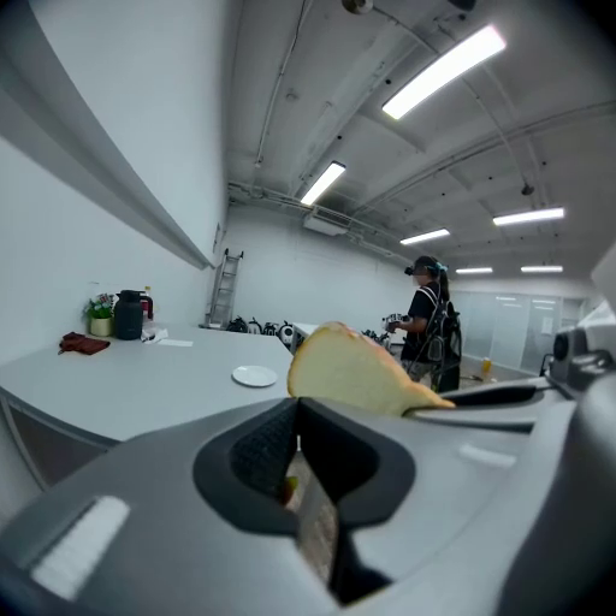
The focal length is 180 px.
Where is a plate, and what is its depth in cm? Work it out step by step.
Location: (253, 377)
Edge pixels: (231, 377), (277, 377)
Apparent span = 277 - 231 = 46 px
Physical span ≈ 15.4 cm
Depth = focal length × physical span / apparent span = 180 × 15.4 / 46 = 60.3 cm
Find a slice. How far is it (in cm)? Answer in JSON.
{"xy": [353, 369], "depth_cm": 12.7}
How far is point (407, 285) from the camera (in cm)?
526.7
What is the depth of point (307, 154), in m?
2.209
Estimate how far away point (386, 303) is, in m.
4.981
